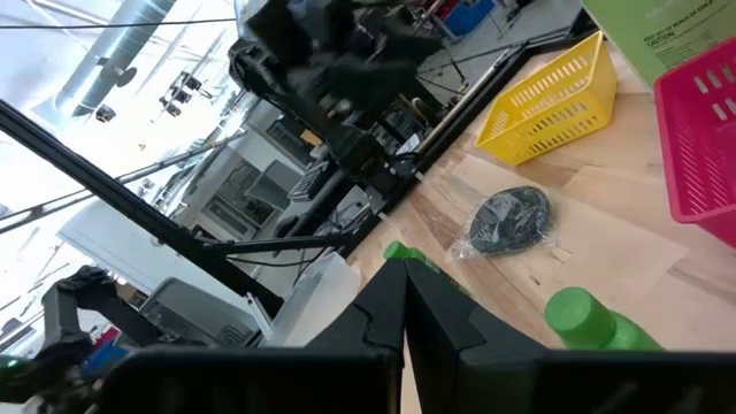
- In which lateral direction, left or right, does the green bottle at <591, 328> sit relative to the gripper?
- Confirmed: right.
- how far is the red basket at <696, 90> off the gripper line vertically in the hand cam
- Nudge it 1.7 inches up.
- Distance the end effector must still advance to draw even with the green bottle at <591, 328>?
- Close to 1.2 inches.
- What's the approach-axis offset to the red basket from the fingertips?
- 7.4 inches from the fingertips.
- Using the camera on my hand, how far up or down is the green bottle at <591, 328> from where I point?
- Target offset 1.7 inches down.
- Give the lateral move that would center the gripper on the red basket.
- 9.0 inches right, more or less.
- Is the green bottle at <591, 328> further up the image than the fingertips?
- No.
